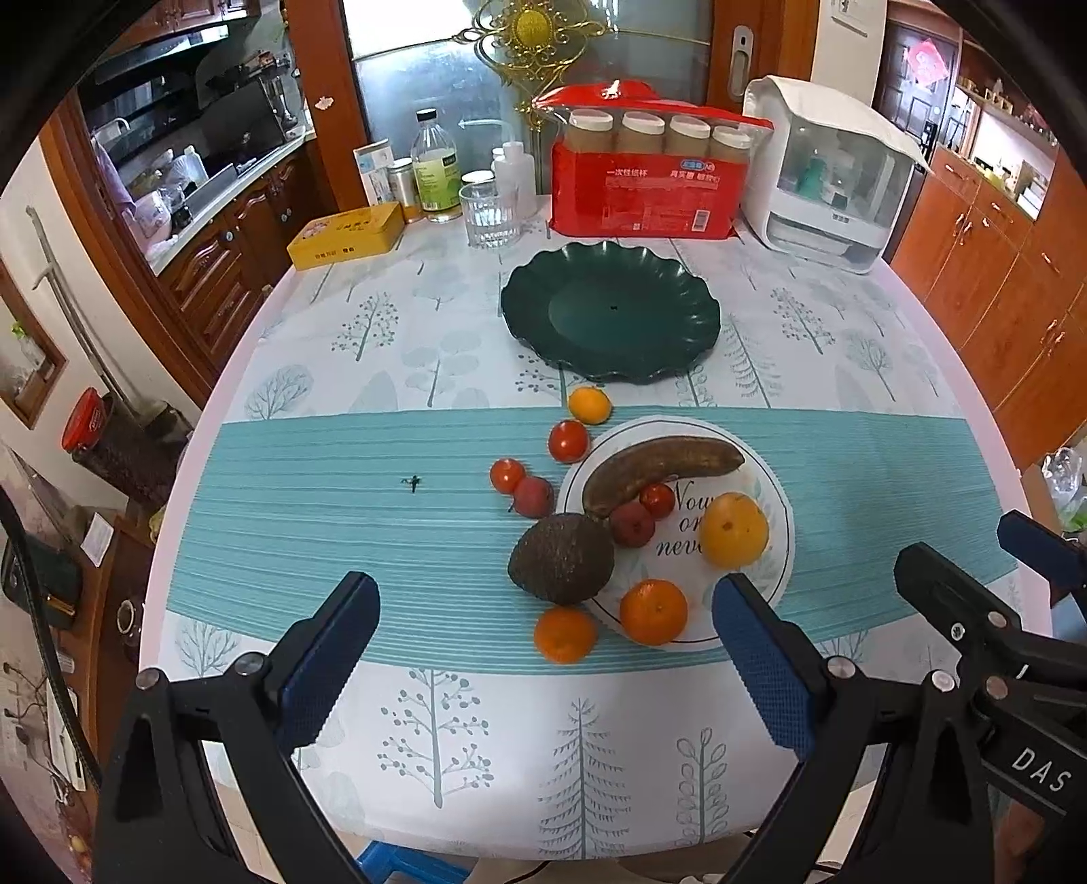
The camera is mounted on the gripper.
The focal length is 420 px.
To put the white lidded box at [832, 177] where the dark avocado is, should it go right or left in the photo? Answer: Left.
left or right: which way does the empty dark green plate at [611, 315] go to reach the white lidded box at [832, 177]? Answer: Right.
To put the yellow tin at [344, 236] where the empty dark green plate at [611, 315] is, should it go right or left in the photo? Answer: Right.
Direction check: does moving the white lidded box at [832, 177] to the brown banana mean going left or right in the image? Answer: Left.
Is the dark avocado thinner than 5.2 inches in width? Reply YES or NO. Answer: YES.
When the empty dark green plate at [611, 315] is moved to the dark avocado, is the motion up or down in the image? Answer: Down.
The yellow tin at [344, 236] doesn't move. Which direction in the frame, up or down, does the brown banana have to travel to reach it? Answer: Up.
